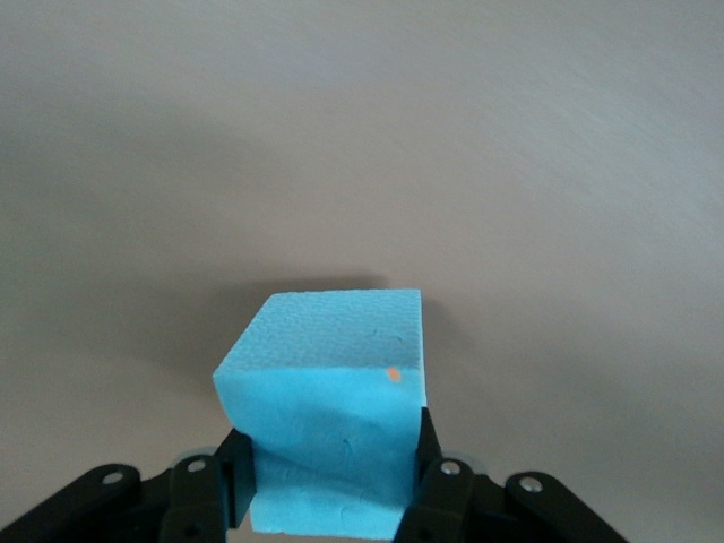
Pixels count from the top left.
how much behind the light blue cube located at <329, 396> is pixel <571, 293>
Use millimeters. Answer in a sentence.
Pixel <571, 293> sits deeper in the scene than the light blue cube located at <329, 396>, by 69 millimeters.
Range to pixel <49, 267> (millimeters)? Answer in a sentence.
From the look of it, pixel <49, 267> is 192 millimeters from the camera.
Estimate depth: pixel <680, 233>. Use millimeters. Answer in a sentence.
From the lens, pixel <680, 233> is about 181 millimeters away.
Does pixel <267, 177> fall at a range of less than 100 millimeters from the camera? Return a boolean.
False
